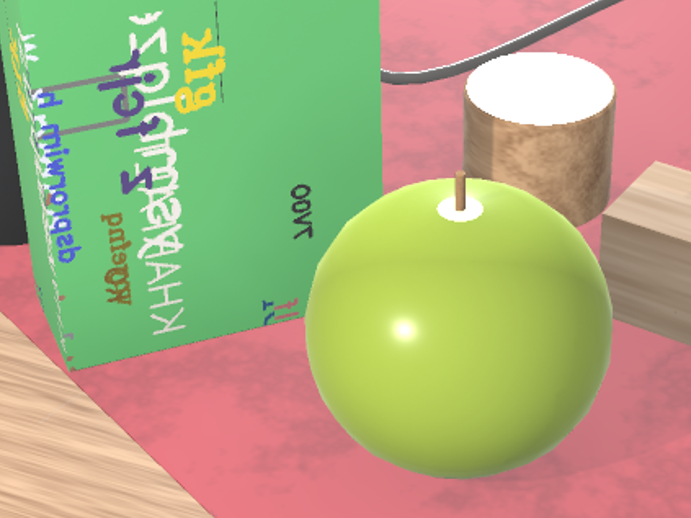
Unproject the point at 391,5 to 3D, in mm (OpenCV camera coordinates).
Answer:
(17, -93, 724)

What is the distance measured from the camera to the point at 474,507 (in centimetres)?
49.5

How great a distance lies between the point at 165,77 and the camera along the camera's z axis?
506 millimetres

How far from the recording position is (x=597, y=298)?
47.9cm

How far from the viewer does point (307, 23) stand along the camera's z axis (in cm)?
51.2

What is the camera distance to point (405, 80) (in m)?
0.672

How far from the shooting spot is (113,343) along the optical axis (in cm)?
54.5

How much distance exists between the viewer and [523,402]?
46.6 cm

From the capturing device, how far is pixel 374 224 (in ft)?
1.579

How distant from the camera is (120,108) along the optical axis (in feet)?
1.661
